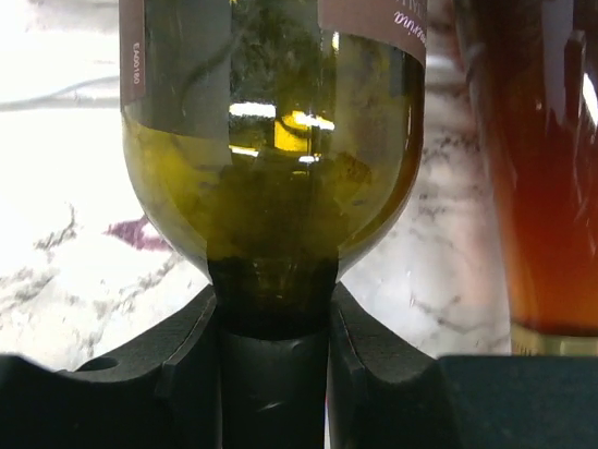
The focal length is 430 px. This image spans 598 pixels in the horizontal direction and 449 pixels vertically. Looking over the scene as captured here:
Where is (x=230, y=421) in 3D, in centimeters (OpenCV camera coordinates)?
(-1.8, 5.0, 10.8)

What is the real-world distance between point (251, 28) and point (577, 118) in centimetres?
9.2

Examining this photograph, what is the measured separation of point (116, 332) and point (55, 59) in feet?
0.316

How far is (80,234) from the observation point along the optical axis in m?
0.147

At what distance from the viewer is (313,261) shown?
96 mm

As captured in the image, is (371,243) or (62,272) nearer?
(371,243)

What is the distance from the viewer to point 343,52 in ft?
0.266

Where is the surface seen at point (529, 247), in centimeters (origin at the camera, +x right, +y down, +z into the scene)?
(6.9, 0.7, 12.7)

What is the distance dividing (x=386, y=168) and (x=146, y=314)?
102mm

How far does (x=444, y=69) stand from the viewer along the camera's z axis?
0.541 feet

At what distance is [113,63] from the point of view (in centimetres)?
14.7

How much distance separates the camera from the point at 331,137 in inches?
3.30

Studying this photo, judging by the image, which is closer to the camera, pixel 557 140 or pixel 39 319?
pixel 557 140

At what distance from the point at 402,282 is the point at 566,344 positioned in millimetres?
57

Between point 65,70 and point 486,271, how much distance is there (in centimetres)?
17.2

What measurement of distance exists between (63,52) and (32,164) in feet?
0.130

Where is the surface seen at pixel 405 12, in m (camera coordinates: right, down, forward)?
(0.022, -0.044, 0.088)

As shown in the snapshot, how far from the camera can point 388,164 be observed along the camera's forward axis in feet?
0.311

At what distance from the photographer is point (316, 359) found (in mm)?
106

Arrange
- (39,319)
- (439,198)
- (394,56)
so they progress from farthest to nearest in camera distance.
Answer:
(439,198) > (39,319) > (394,56)

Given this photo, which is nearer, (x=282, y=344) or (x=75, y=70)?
(x=282, y=344)

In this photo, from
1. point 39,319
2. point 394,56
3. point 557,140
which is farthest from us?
point 39,319

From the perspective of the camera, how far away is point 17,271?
0.472 ft
